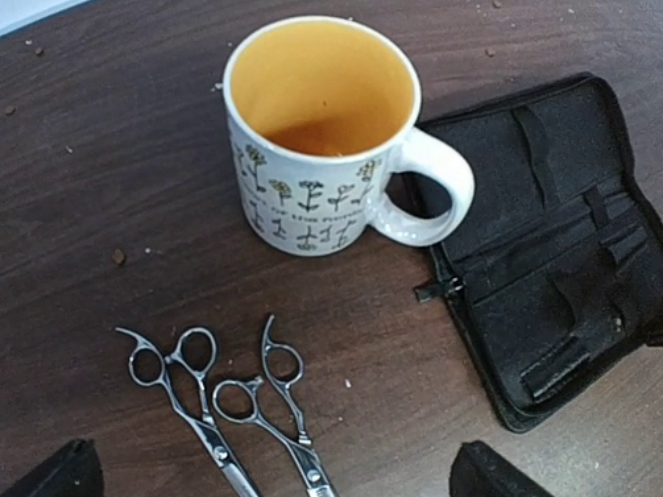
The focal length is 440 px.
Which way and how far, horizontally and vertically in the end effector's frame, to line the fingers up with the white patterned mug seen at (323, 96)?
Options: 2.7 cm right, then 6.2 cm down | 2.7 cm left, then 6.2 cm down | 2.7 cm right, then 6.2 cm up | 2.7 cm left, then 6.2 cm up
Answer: 2.7 cm right, then 6.2 cm up
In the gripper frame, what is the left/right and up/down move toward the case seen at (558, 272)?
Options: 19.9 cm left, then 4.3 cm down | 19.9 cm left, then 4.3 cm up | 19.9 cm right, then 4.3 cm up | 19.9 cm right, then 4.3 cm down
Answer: 19.9 cm right, then 4.3 cm down
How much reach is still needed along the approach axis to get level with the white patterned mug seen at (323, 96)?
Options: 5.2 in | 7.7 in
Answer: 7.7 in
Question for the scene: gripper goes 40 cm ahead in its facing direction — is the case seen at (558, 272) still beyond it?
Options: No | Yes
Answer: No
